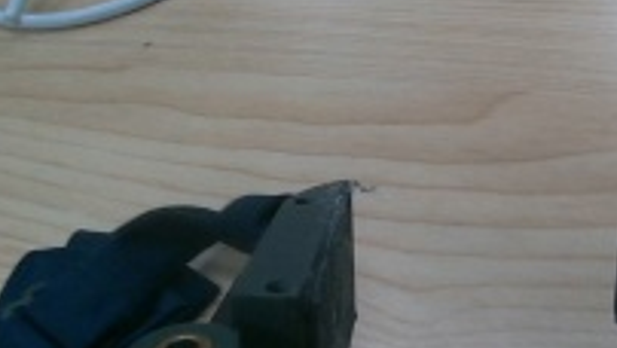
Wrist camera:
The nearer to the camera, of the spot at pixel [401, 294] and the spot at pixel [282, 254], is the spot at pixel [282, 254].
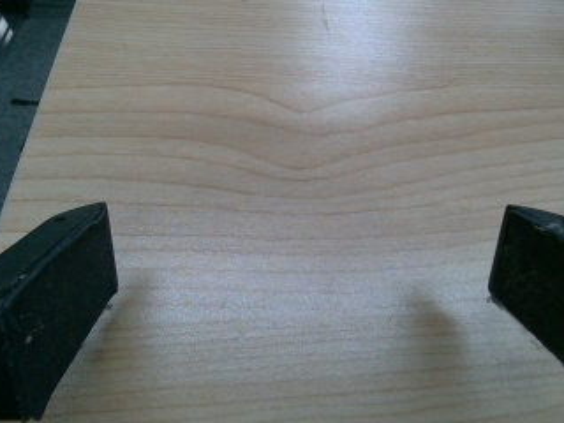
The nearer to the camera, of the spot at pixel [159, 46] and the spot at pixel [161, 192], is the spot at pixel [161, 192].
